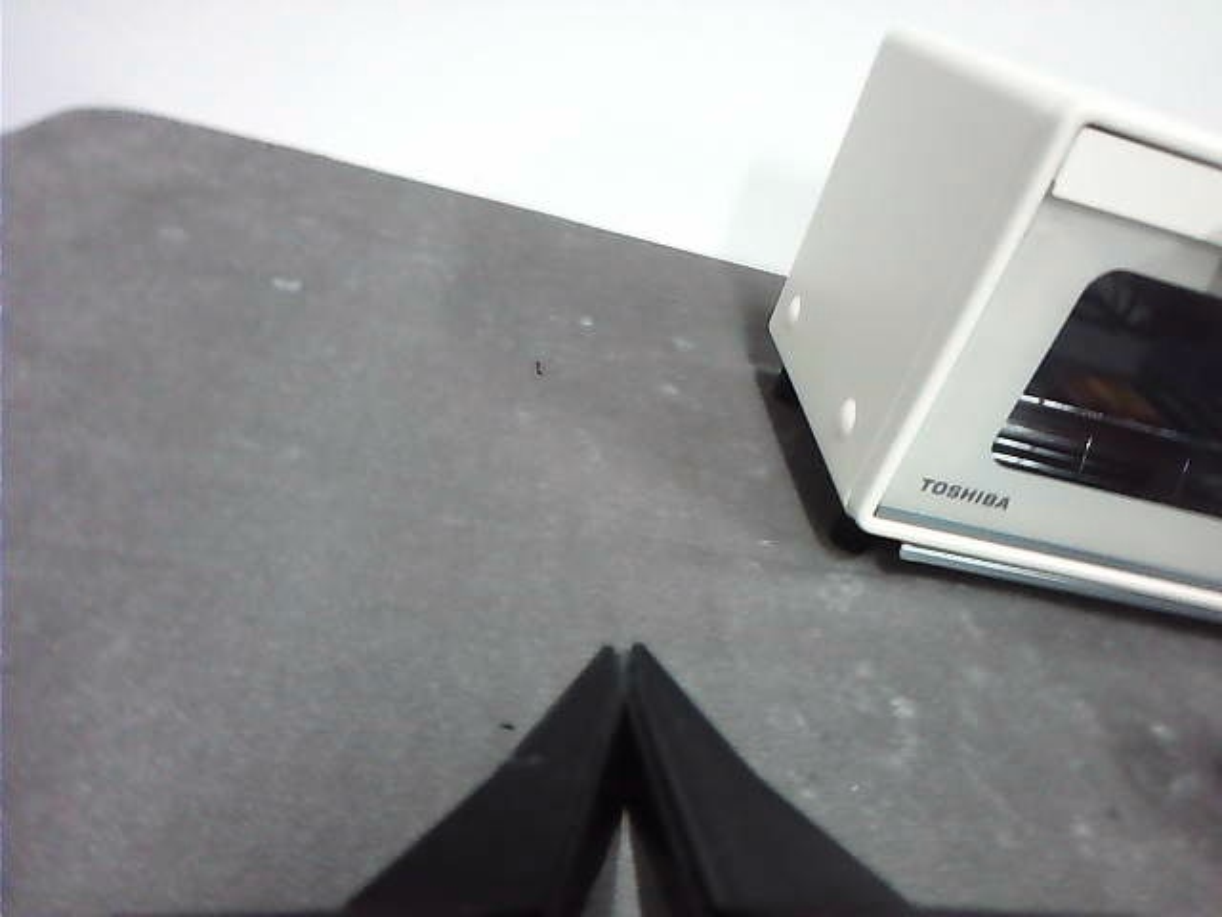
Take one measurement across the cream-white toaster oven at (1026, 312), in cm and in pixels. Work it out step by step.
Real size: about 20.2 cm
Endpoints: (976, 569), (1071, 88)
Size in the image = sqrt((1071 - 976)^2 + (569 - 88)^2) = 490 px
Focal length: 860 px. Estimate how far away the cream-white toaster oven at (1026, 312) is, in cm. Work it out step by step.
Depth = focal length * real size / size in the image = 860 * 20.2 / 490 = 35.5 cm
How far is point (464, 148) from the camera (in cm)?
69.1
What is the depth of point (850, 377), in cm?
40.8
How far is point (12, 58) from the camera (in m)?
0.634
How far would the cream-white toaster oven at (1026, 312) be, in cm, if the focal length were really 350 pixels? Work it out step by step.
Depth = focal length * real size / size in the image = 350 * 20.2 / 490 = 14.4 cm
